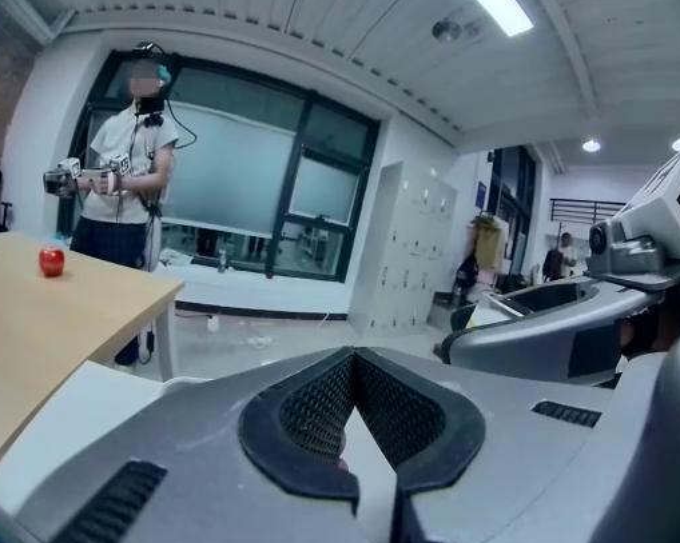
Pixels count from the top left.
What's the distance to the surface at <259, 120> from the camera position? Reply in plain English.
Answer:
Maybe 1.73 metres.
i need the depth for the surface at <267, 171>
Reply in plain English.
Answer:
1.91 metres, roughly.
How far is the surface at <267, 171> from the surface at <492, 266>? Reply in plain English.
Answer:
Somewhere around 3.10 metres.
Based on this photo, what's the distance between the surface at <306, 191> and the surface at <506, 99>? Reply in plain English.
Answer:
Approximately 2.48 metres.
Please tell me whether the surface at <506, 99> or the surface at <492, 266> is farther from the camera. Reply in plain English.
Answer:
That's the surface at <492, 266>.
How far is the surface at <326, 175> away from the surface at <440, 75>? Reply in plain English.
Answer:
They're about 1.66 metres apart.
